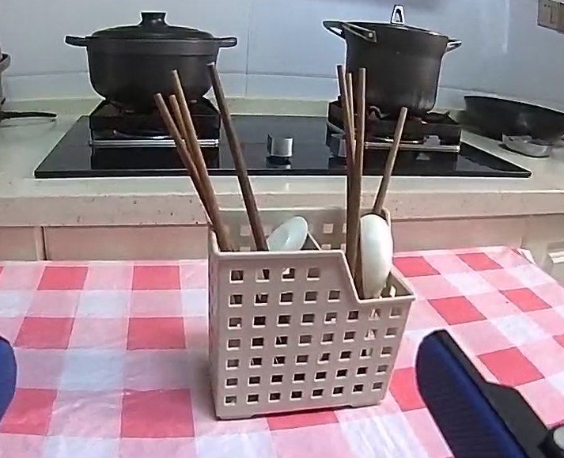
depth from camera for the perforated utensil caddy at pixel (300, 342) Around 13.6 inches
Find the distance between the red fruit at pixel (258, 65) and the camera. Red fruit not visible
